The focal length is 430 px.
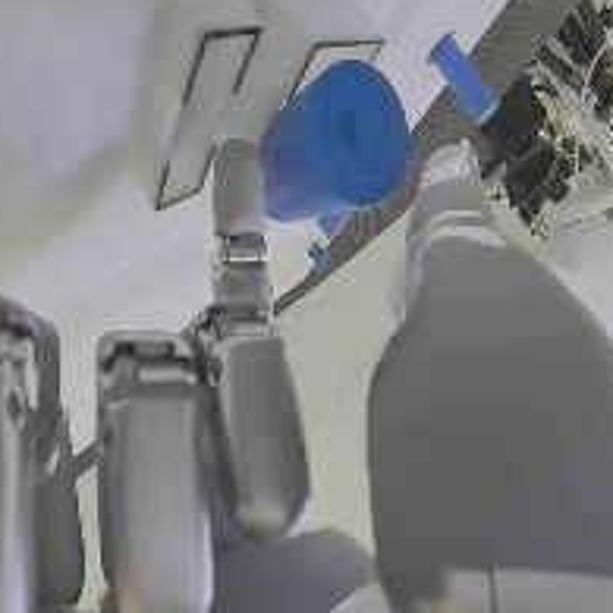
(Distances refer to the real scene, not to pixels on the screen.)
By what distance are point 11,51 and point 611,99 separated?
81.5 cm

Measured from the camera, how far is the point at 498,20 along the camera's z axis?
10.99 inches

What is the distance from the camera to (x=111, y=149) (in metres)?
0.109

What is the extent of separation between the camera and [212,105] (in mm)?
109

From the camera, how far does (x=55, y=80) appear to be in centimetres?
7.9

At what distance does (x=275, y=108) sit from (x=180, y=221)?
0.067 metres

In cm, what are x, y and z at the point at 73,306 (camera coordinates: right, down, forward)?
(-9.3, 0.1, 15.4)

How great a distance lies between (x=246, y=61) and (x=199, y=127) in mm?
20

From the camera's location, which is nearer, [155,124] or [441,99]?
[155,124]

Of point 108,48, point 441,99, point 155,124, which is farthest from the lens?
point 441,99

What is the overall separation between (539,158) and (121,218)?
6.198 feet

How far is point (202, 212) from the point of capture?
18.0cm

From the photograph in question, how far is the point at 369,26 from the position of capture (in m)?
0.128

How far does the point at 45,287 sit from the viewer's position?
0.131 meters

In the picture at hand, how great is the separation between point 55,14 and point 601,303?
365 millimetres

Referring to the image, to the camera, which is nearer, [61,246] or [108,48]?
[108,48]

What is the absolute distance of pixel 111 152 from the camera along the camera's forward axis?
110 mm

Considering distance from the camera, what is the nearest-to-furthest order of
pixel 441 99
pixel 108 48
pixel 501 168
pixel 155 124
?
pixel 108 48 < pixel 155 124 < pixel 441 99 < pixel 501 168

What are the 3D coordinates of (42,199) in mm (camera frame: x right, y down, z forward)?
(-73, -23, 102)

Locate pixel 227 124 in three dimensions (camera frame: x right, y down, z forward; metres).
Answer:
(-0.024, -0.044, 0.121)

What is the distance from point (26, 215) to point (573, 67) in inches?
32.75

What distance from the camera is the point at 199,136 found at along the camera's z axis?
0.383 feet

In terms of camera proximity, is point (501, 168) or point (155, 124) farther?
point (501, 168)
